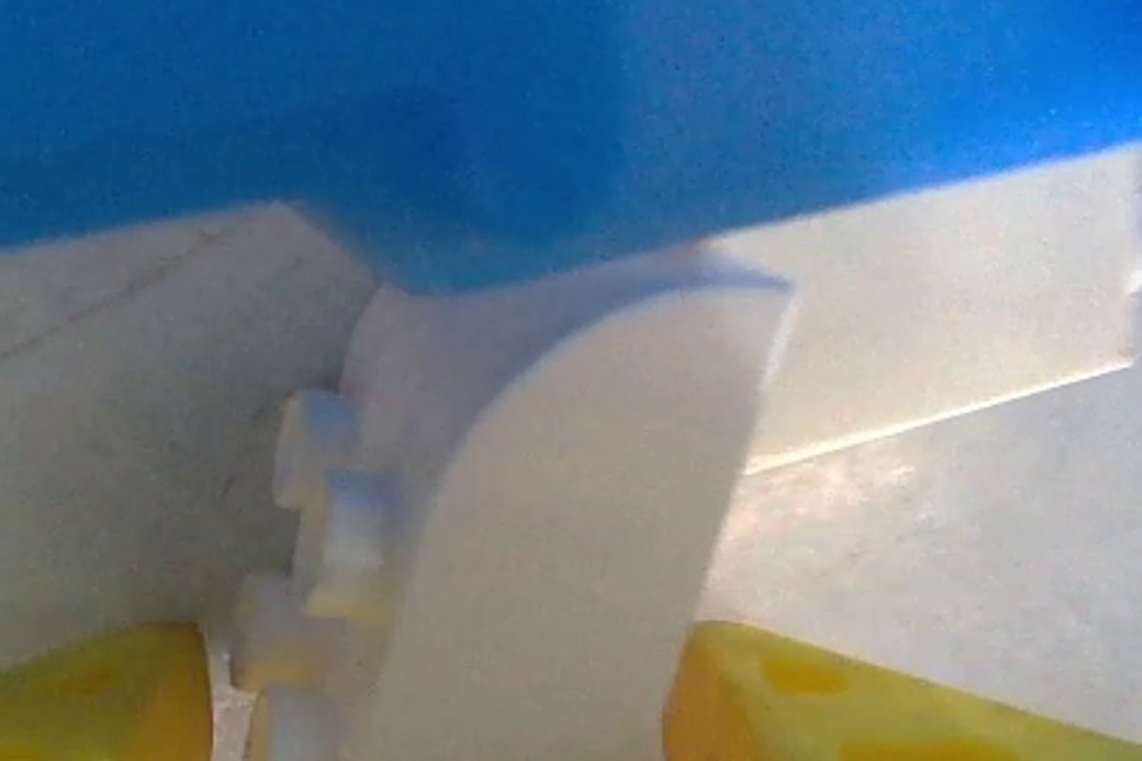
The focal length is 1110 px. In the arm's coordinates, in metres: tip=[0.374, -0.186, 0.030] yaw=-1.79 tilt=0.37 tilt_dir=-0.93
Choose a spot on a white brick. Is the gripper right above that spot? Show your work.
White brick: at (542, 515)
Going straight down, the gripper lands at: (436, 682)
Error right in the picture ≈ 0.002 m
Error up in the picture ≈ 0.023 m
Picture right, in the arm's axes = (cos(yaw), sin(yaw)) = (cos(-1.79), sin(-1.79)) = (-0.217, -0.976)
Picture up, in the arm's axes = (-sin(yaw), cos(yaw)) = (0.976, -0.217)
Move = error right × picture right + error up × picture up = 0.002 × (-0.217, -0.976) + 0.023 × (0.976, -0.217) = (0.022, -0.007) m
Goal = tip + move = (0.374, -0.186) + (0.022, -0.007) = (0.396, -0.193) m
Length of the move = √(0.022² + (-0.007)²) = 0.023 m
Lined up (within 0.02 m)? 0.023 ≥ 0.02, so no
